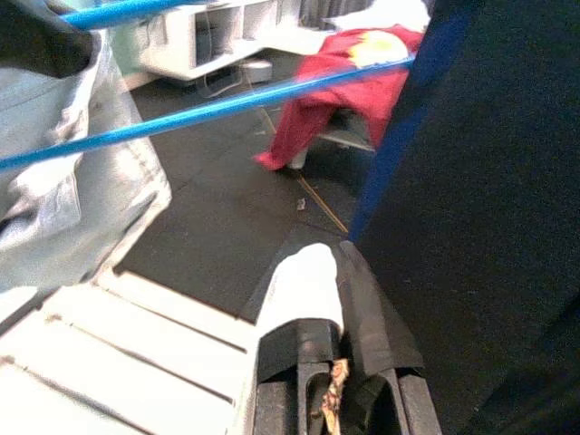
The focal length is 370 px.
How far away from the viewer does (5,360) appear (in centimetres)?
75.3

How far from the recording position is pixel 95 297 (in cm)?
88.9

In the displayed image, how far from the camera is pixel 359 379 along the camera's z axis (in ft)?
0.21

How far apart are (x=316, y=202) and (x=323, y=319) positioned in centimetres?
122.3

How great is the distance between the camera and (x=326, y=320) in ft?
0.23

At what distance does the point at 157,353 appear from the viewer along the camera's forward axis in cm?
80.3

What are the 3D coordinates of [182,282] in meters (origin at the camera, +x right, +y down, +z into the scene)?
(-0.277, 0.178, 0.941)

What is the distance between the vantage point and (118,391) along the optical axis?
2.420 ft

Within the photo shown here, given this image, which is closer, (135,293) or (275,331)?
(275,331)

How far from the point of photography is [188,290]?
3.040ft

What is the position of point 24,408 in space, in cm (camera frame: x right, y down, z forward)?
(-50.3, 36.9, 69.2)

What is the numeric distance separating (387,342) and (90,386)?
2.811 ft

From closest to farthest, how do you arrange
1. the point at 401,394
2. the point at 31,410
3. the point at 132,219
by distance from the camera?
the point at 401,394, the point at 132,219, the point at 31,410

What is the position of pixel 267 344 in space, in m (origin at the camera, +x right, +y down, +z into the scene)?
(-0.004, 0.025, 0.068)

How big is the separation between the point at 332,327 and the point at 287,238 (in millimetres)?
1047

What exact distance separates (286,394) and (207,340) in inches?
33.23

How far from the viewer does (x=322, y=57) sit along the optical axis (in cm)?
115.6

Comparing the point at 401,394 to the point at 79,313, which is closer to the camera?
the point at 401,394

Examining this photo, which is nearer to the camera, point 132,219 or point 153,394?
point 132,219

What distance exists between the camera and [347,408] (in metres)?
0.06

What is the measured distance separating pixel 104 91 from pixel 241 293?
708 mm

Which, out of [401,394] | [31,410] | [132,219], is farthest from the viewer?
[31,410]

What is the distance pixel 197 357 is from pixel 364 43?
1.09 metres
